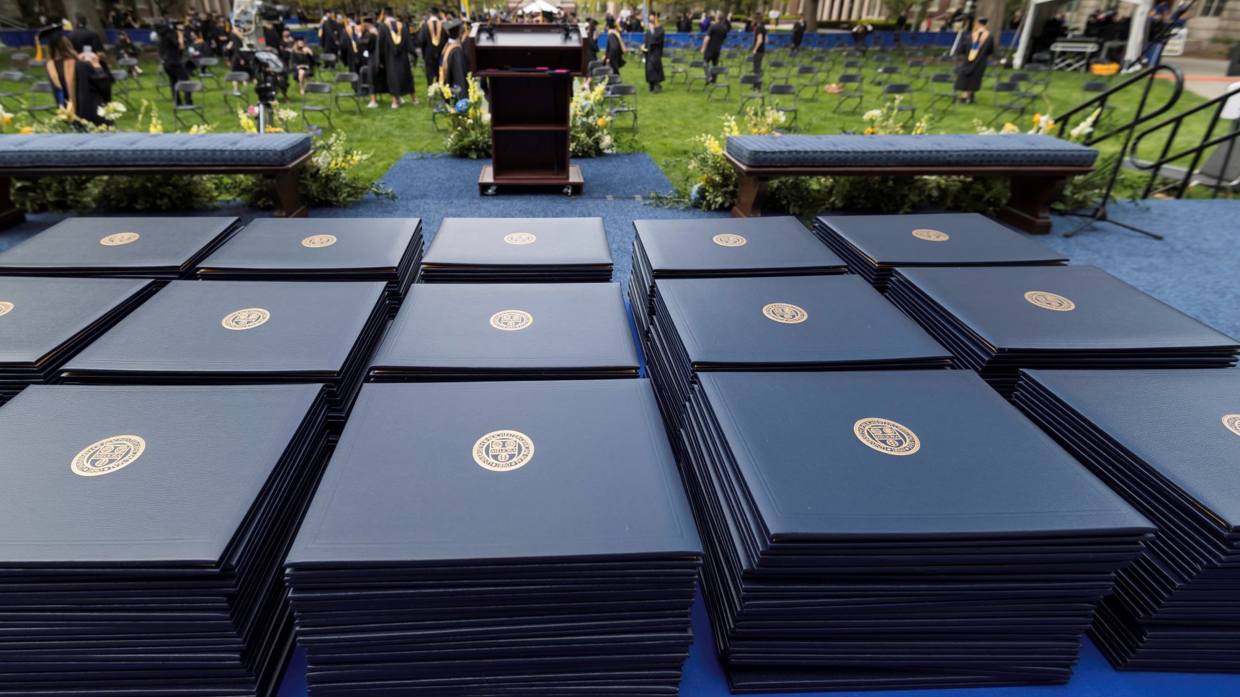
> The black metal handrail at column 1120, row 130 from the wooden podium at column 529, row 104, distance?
3.03 m
